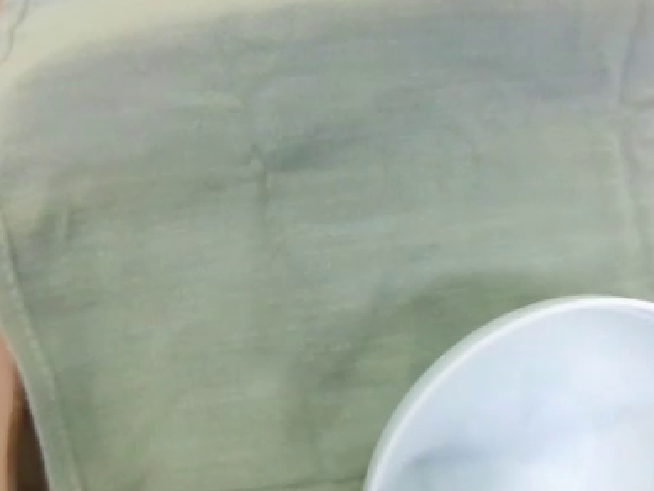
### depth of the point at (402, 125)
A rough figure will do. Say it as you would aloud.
eighteen centimetres

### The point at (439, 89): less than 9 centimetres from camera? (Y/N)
N

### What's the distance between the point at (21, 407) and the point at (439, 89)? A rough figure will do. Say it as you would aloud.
sixteen centimetres

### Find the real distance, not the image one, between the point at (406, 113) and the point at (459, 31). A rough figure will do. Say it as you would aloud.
three centimetres

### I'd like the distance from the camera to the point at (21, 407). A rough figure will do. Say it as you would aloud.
seventeen centimetres

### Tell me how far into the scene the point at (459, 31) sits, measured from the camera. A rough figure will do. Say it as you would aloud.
eighteen centimetres

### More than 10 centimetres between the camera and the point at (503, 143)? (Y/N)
Y

